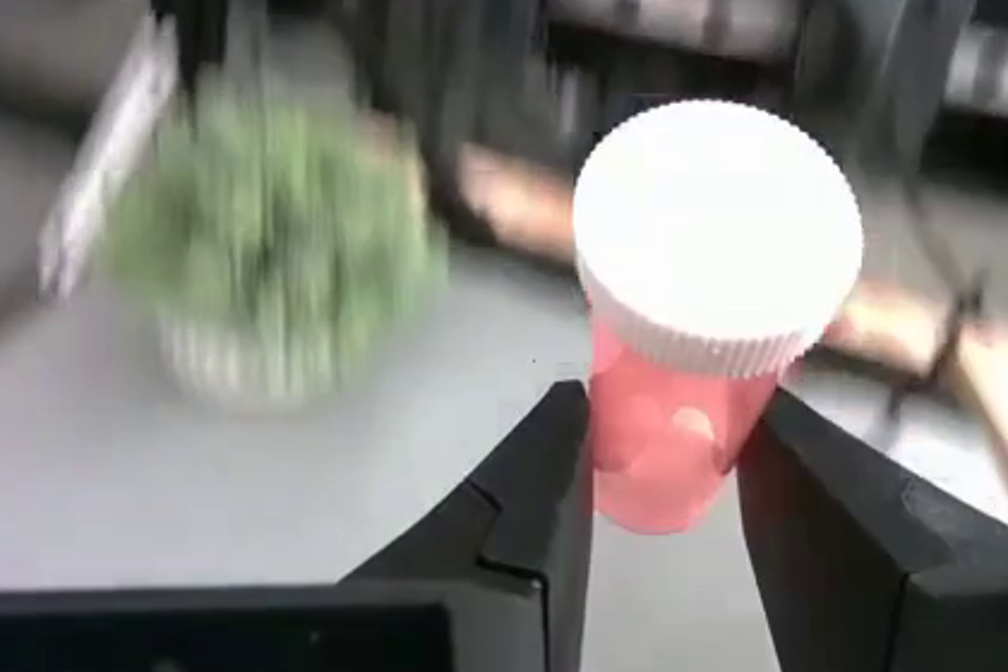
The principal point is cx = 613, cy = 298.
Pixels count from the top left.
x, y, z in mm of the green spiky plant relative to the camera (x right, y down, z forward)? -> (-149, -19, 346)
